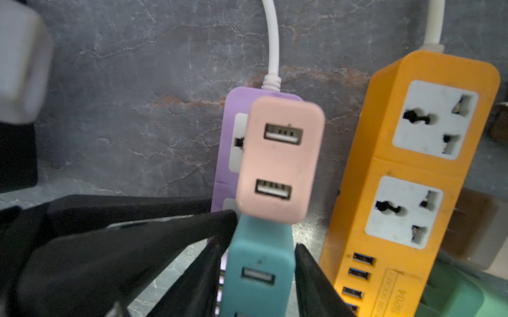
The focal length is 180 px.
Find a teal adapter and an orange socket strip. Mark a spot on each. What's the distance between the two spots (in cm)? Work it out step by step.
Teal adapter: pixel (260, 270), depth ≈ 6.6 cm
Orange socket strip: pixel (380, 248), depth ≈ 10.4 cm
Offset in the image plane ≈ 7.2 cm
Depth offset = 10.4 - 6.6 = 3.8 cm
Distance = sqrt(offset in the image plane^2 + depth offset^2) = sqrt(7.2^2 + 3.8^2) = 8.1 cm
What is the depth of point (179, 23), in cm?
13.5
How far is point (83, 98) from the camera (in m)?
0.151
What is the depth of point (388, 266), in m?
0.105
